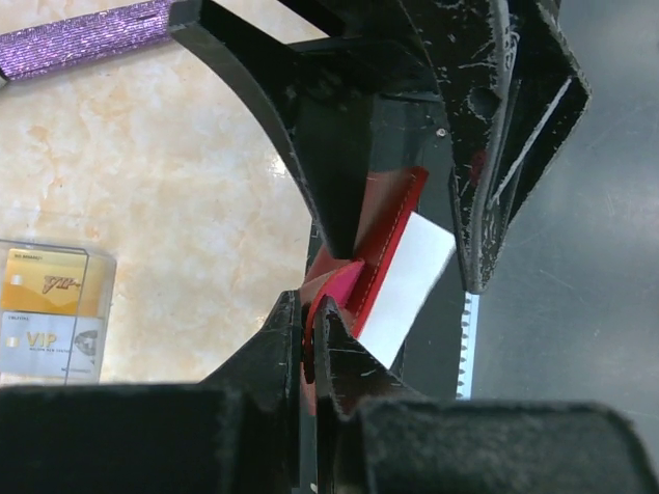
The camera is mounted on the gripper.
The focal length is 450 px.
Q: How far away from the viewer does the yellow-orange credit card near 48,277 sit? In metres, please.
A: In this image, the depth of the yellow-orange credit card near 48,277 is roughly 0.40 m.
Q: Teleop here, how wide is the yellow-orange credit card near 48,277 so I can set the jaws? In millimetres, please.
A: Edge to edge, the yellow-orange credit card near 48,277 spans 55 mm.
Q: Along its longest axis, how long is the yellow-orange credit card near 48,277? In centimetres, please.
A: In real life, the yellow-orange credit card near 48,277 is about 9 cm long.
